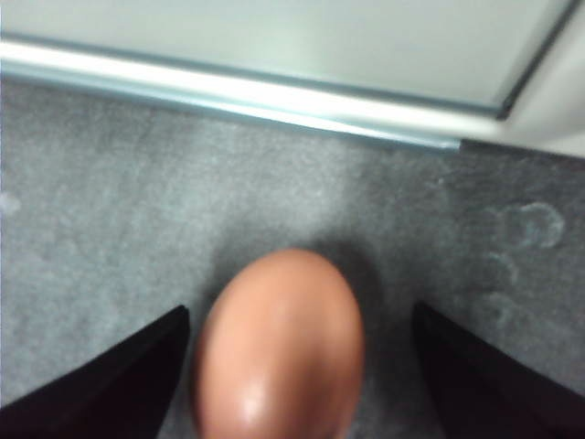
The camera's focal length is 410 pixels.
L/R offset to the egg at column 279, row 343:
0.6 centimeters to the left
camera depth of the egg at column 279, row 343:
9.5 centimeters
